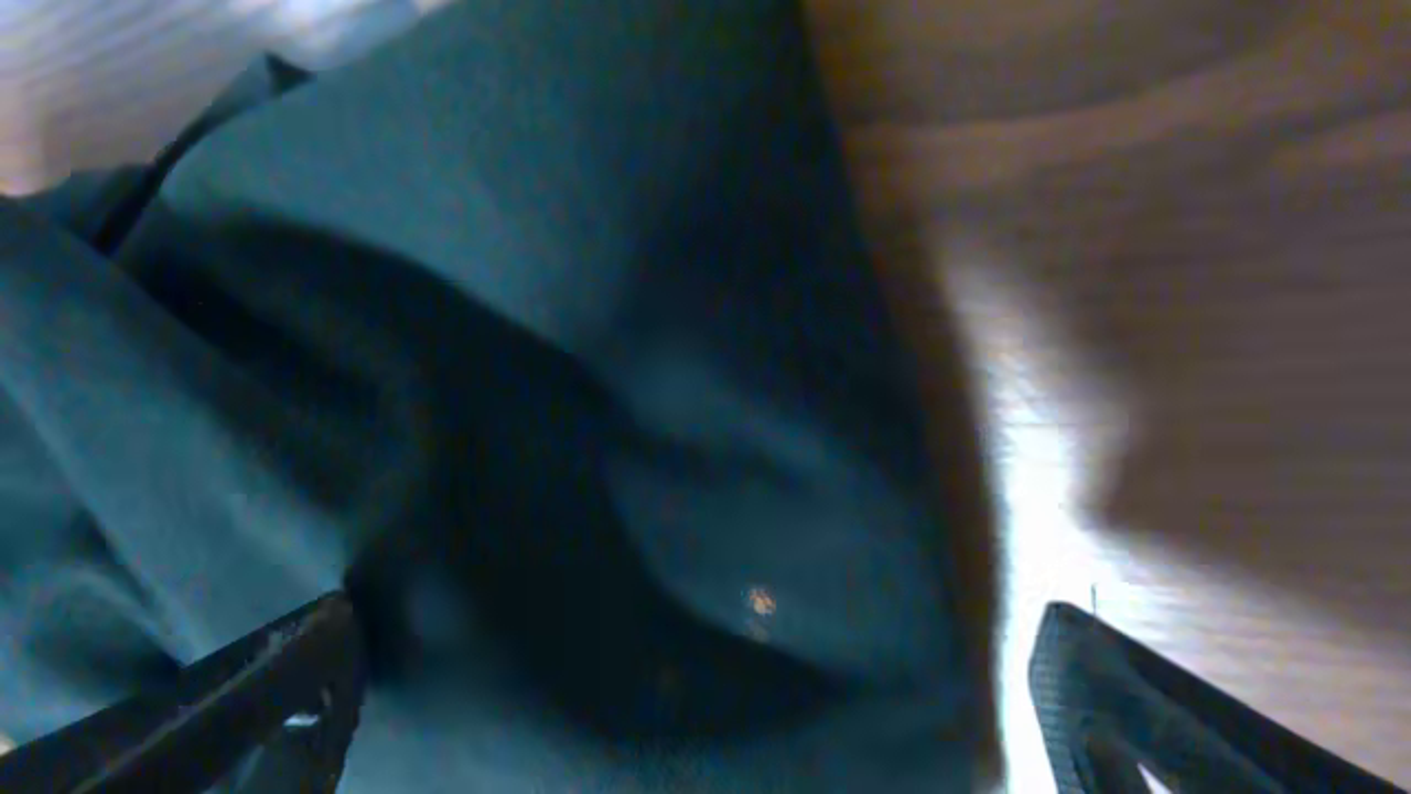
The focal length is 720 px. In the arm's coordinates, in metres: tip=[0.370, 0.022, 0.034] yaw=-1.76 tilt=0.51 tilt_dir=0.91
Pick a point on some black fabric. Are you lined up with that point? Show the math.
Black fabric: pixel (453, 340)
Where the gripper would land: (771, 574)
Error right in the picture ≈ -0.054 m
Error up in the picture ≈ 0.038 m
Picture right, in the arm's axes = (cos(yaw), sin(yaw)) = (cos(-1.76), sin(-1.76)) = (-0.188, -0.982)
Picture up, in the arm's axes = (-sin(yaw), cos(yaw)) = (0.982, -0.188)
Move = error right × picture right + error up × picture up = -0.054 × (-0.188, -0.982) + 0.038 × (0.982, -0.188) = (0.047, 0.046) m
Goal = tip + move = (0.370, 0.022) + (0.047, 0.046) = (0.417, 0.068) m
Distance to move = √(0.047² + 0.046²) = 0.066 m
Lined up (within 0.02 m)? 0.066 ≥ 0.02, so no
